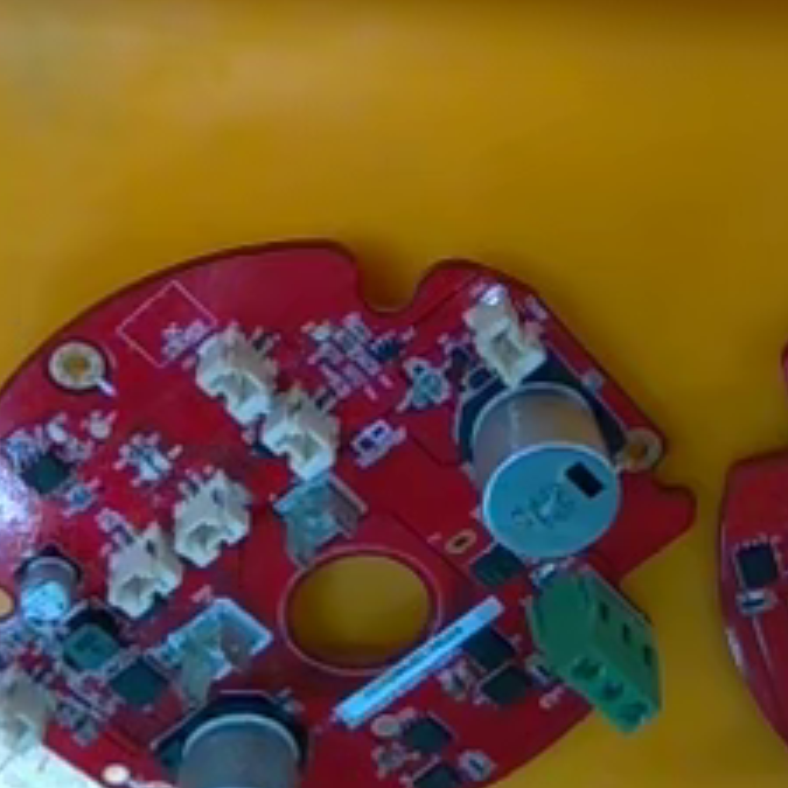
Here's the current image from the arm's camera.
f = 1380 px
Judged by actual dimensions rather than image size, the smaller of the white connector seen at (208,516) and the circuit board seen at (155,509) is the white connector.
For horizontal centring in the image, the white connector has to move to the right.
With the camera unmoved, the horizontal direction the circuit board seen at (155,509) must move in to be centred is right.
